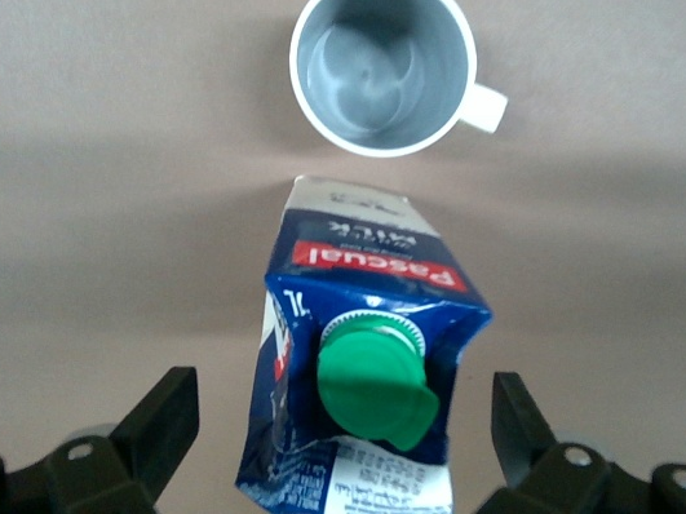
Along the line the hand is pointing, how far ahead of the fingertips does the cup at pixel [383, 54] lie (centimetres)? Something like 15.7 cm.
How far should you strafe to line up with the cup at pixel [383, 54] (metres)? Looks like 0.013 m right.
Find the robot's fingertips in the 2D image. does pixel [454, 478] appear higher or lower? Pixel [454, 478] is lower in the 2D image.
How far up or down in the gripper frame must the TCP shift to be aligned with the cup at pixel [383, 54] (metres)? The TCP, moving up or down in the tool frame to center on the cup at pixel [383, 54], needs to go 0.144 m up.
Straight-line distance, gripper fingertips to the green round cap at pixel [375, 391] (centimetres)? Around 2.6 cm to the green round cap at pixel [375, 391].
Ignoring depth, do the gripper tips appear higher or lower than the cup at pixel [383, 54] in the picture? The gripper tips are lower in the picture.
